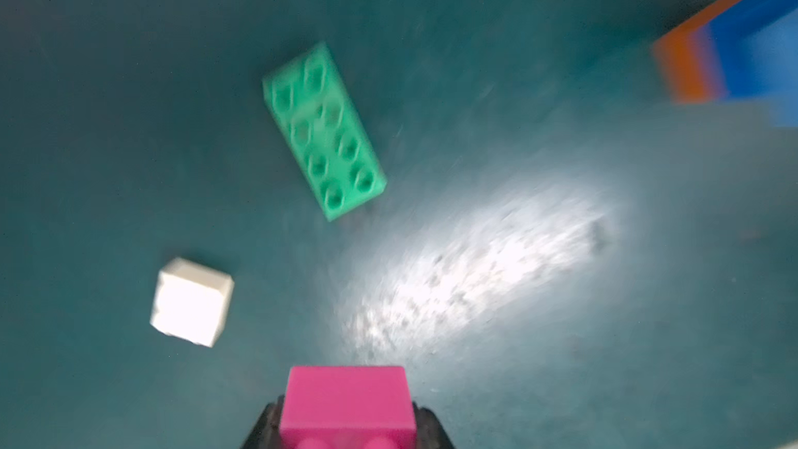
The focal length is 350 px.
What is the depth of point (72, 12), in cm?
16.7
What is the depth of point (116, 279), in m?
0.206
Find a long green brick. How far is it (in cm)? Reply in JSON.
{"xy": [323, 131], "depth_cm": 16.2}
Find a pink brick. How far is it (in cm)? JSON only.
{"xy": [344, 417], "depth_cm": 8.0}
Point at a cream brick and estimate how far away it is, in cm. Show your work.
Pixel: (191, 302)
Opposite edges: (154, 292), (227, 311)
Apparent span = √((227 - 154)² + (311 - 292)²) = 75 px
Actual span ≈ 3.9 cm
Distance = focal length × actual span / apparent span = 350 × 3.9 / 75 = 18.2 cm
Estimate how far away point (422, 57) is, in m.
0.166
